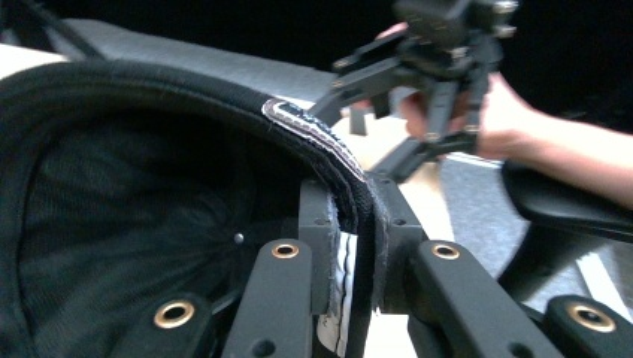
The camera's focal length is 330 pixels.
Query: Find which of pixel <179, 252> and pixel <39, 218> lies farther from the camera.
Result: pixel <179, 252>
Query: How far away does pixel <488, 221> sit from the point where this was shot?
Result: 45.9 inches
Query: Which is nearer to the camera, would you say: pixel <453, 112> or pixel <114, 261>?
Result: pixel <114, 261>
Query: For pixel <420, 90> and pixel <269, 269>, which is farther from the camera?
Result: pixel <420, 90>
